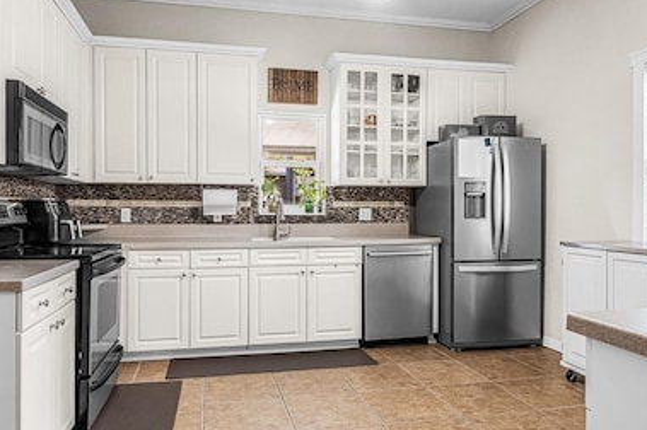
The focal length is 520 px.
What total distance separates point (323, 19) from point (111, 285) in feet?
10.0

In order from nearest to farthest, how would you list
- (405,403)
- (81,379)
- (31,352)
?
(31,352)
(81,379)
(405,403)

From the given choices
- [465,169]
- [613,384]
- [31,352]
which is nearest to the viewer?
[613,384]

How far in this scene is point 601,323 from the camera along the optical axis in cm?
111

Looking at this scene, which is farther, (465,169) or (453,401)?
(465,169)

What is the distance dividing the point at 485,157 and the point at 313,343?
6.69 ft

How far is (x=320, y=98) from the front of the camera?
4.76m

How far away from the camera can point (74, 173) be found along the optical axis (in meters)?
3.61

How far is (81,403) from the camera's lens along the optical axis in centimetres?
266

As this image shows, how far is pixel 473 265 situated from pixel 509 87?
5.76ft

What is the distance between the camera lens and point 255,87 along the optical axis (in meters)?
4.31

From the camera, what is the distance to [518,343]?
439cm

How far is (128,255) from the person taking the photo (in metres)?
3.81

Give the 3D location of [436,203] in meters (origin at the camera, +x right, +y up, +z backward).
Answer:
(0.97, 0.10, -4.51)

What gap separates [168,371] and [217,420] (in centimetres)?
98

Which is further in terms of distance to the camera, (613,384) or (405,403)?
(405,403)

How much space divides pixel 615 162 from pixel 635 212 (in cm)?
39

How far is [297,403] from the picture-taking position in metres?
3.15

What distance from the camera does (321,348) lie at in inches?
169

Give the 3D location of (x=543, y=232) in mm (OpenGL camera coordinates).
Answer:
(1844, -144, -4430)

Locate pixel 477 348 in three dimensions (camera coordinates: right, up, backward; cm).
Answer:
(125, -108, -432)

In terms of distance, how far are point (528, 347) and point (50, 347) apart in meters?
3.64

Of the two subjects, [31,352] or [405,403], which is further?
[405,403]
